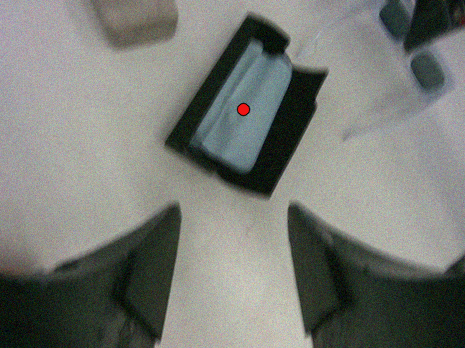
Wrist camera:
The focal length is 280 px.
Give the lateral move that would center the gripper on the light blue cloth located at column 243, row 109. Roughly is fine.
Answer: Right by 1 cm.
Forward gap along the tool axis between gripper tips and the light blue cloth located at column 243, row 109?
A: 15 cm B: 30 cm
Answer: A
